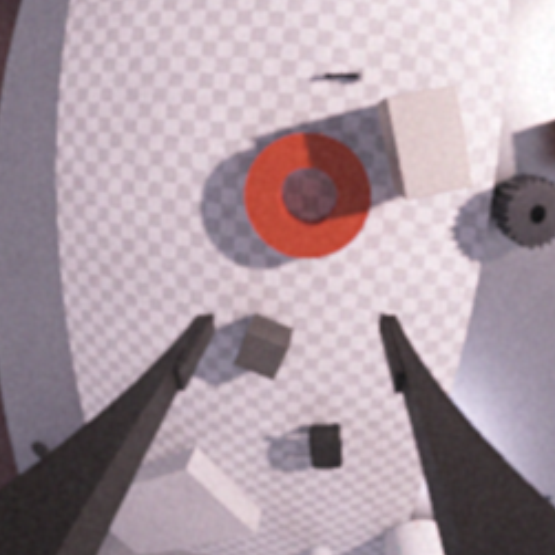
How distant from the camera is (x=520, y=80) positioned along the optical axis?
19.8 centimetres

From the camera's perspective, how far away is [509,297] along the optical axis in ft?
0.799

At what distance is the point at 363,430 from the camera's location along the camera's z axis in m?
0.290

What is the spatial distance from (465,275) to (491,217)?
39 millimetres

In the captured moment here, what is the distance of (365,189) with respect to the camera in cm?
21.5

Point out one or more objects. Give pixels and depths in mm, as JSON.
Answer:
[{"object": "gear", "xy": [520, 206], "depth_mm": 203}, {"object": "plug", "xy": [321, 445], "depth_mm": 272}, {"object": "block", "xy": [264, 346], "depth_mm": 245}]

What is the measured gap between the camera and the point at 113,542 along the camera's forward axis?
1.298ft

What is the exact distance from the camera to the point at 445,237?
0.775 feet

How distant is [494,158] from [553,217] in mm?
50

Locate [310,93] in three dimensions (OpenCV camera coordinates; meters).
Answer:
(0.017, -0.102, 0.219)

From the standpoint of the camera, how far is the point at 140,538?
33.9cm

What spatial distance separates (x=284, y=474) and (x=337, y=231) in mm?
206

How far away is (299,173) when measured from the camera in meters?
0.235

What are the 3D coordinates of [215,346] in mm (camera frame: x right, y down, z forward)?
(-42, 46, 281)
